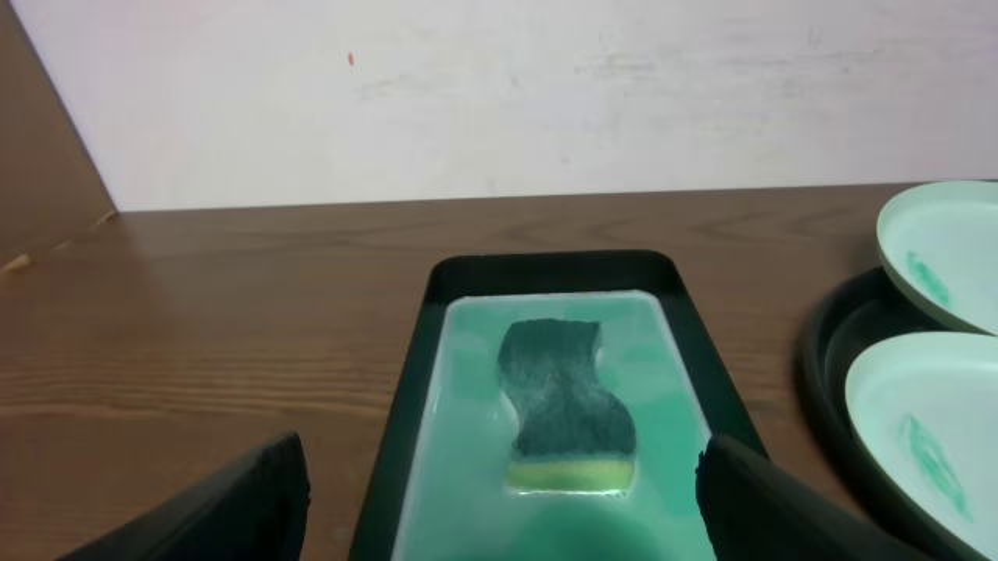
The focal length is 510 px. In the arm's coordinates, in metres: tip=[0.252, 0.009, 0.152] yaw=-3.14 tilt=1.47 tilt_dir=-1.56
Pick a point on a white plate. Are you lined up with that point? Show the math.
White plate: pixel (923, 376)
Spot straight below the gripper: below the image
Error right in the image ≈ 0.252 m
Error up in the image ≈ 0.171 m
Image right, in the arm's axes = (cos(yaw), sin(yaw)) = (cos(-3.14), sin(-3.14)) = (-1.000, -0.002)
Image up, in the arm's axes = (-sin(yaw), cos(yaw)) = (0.002, -1.000)
Move = error right × image right + error up × image up = 0.252 × (-1.000, -0.002) + 0.171 × (0.002, -1.000) = (-0.252, -0.172) m
Target = tip + move = (0.252, 0.009) + (-0.252, -0.172) = (0.000, -0.163) m
Length of the move = √((-0.252)² + (-0.172)²) = 0.305 m
Lined up (within 0.02 m)? 0.305 ≥ 0.02, so no
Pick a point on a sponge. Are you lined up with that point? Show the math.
Sponge: pixel (577, 438)
Spot straight below the gripper: below the image
Error right in the image ≈ 0.036 m
Error up in the image ≈ 0.139 m
Image right, in the arm's axes = (cos(yaw), sin(yaw)) = (cos(-3.14), sin(-3.14)) = (-1.000, -0.002)
Image up, in the arm's axes = (-sin(yaw), cos(yaw)) = (0.002, -1.000)
Move = error right × image right + error up × image up = 0.036 × (-1.000, -0.002) + 0.139 × (0.002, -1.000) = (-0.036, -0.139) m
Target = tip + move = (0.252, 0.009) + (-0.036, -0.139) = (0.216, -0.130) m
Length of the move = √((-0.036)² + (-0.139)²) = 0.144 m
Lined up (within 0.02 m)? 0.144 ≥ 0.02, so no
